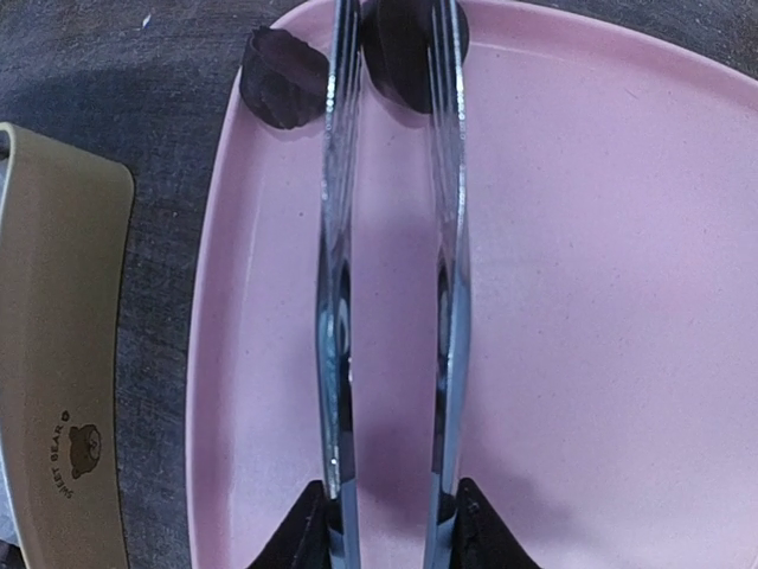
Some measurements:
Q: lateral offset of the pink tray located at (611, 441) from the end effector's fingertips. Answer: It comes to 6.3 cm to the right.
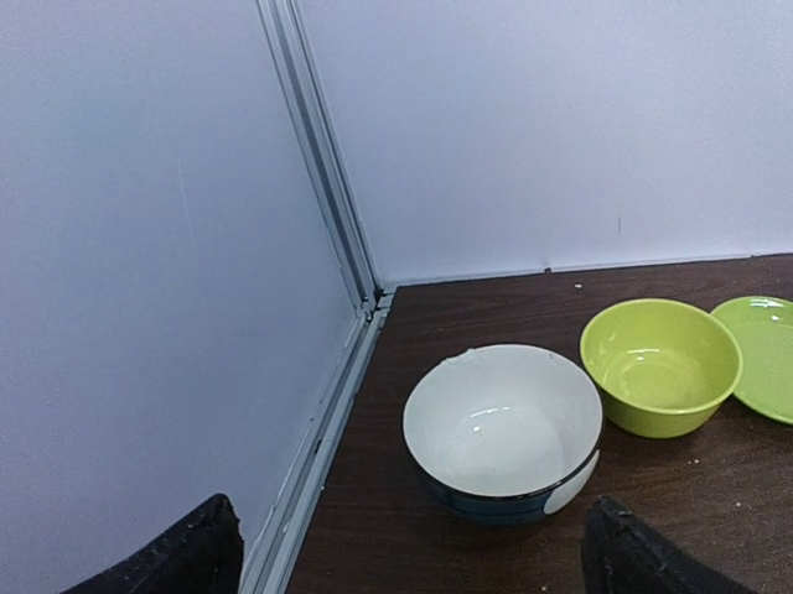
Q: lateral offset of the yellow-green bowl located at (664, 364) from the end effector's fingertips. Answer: It comes to 19.2 cm to the right.
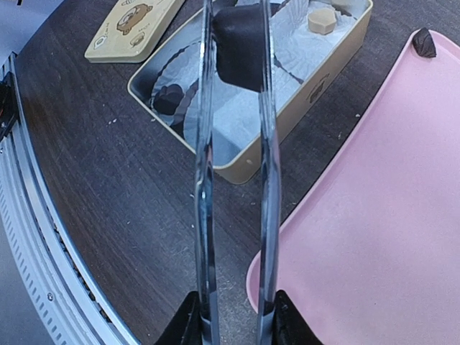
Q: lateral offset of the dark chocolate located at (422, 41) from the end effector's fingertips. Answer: It comes to 16.8 cm to the right.
